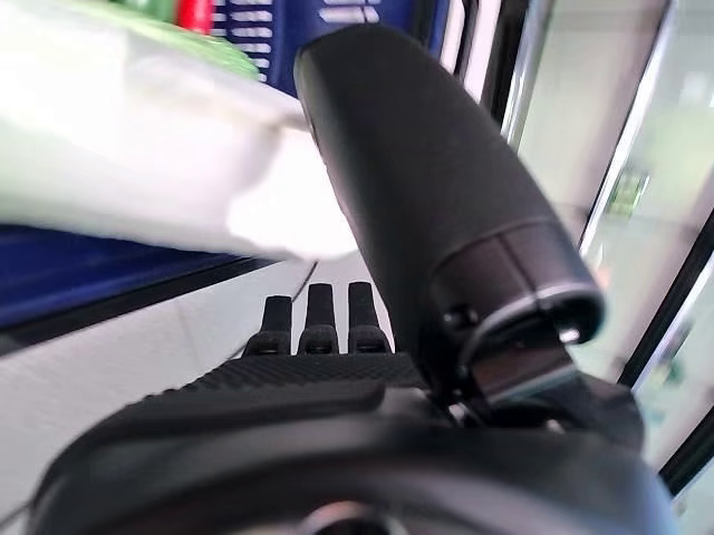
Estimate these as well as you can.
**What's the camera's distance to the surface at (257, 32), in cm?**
34.9 cm

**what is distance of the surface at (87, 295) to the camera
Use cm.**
13.9 cm

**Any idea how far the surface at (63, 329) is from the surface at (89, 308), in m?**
0.011 m

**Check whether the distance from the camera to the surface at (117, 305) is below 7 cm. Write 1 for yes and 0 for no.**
0

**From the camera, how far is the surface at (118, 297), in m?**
0.147 m

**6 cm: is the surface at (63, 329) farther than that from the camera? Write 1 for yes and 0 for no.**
1

